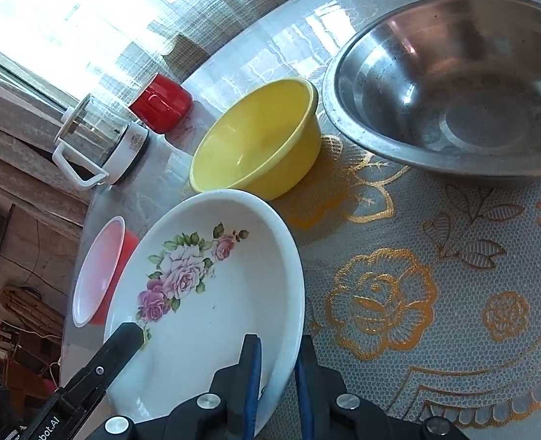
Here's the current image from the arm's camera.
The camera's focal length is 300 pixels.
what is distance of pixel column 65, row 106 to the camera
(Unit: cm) 77.7
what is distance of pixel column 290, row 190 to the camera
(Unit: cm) 21.2
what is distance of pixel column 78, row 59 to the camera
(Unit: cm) 72.0
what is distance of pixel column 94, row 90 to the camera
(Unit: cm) 79.4
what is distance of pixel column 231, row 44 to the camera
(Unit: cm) 58.6
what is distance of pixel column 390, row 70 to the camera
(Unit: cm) 17.0
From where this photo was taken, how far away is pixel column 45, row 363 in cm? 151.0
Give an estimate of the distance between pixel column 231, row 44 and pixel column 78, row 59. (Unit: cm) 56.7
